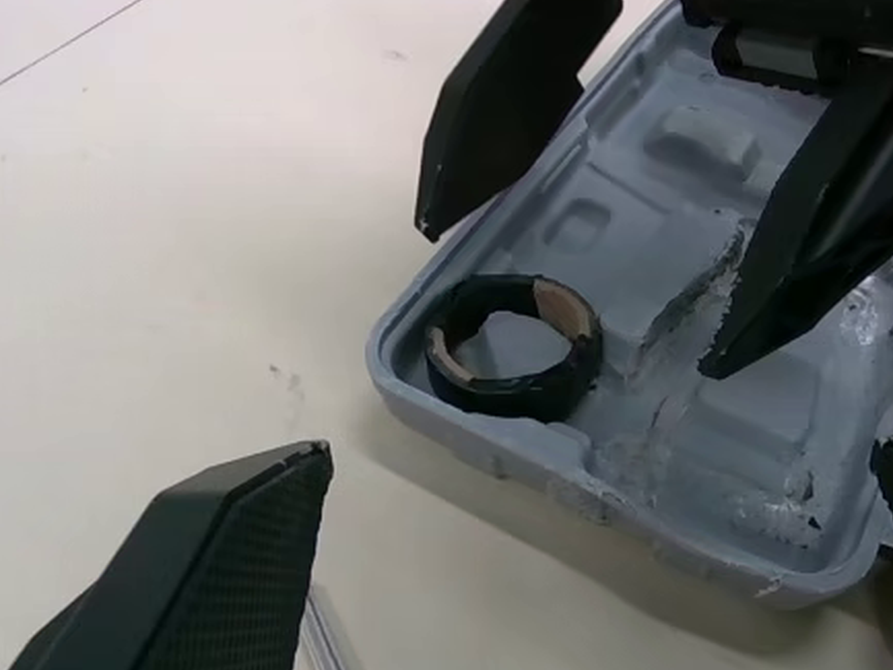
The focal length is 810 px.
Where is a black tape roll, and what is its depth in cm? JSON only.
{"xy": [547, 396], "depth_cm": 18.8}
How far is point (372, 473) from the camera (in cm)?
20.6
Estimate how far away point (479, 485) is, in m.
0.20
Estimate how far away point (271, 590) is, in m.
0.08
